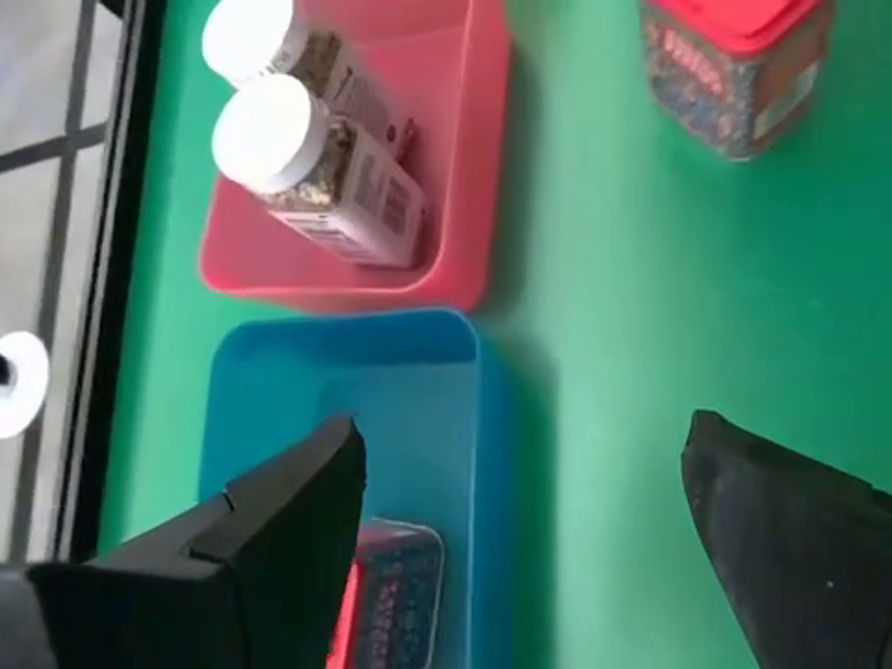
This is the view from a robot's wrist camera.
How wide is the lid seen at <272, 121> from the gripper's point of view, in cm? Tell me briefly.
It measures about 4.5 centimeters.
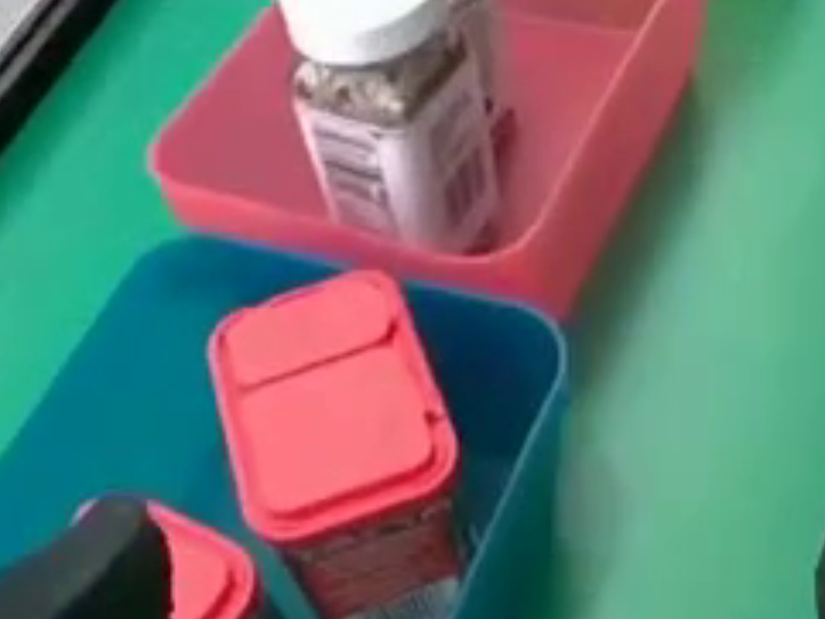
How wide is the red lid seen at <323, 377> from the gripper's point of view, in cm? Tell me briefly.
It measures about 4.9 centimeters.
